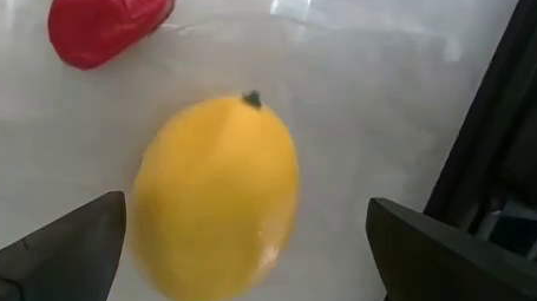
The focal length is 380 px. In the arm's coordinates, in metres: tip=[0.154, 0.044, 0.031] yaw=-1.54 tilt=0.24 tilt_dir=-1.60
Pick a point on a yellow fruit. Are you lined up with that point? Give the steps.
Yellow fruit: pixel (215, 195)
Where the gripper would land: (253, 210)
Gap right in the picture ≈ -0.011 m
Gap up in the picture ≈ 0.005 m
Picture right, in the arm's axes = (cos(yaw), sin(yaw)) = (cos(-1.54), sin(-1.54)) = (0.031, -1.000)
Picture up, in the arm's axes = (-sin(yaw), cos(yaw)) = (1.000, 0.031)
Move = gap right · picture right + gap up · picture up = -0.011 · (0.031, -1.000) + 0.005 · (1.000, 0.031) = (0.005, 0.011) m
Goal = tip + move = (0.154, 0.044) + (0.005, 0.011) = (0.159, 0.055) m
Length of the move = √(0.005² + 0.011²) = 0.012 m
Lined up (within 0.02 m)? 0.012 < 0.02, so yes
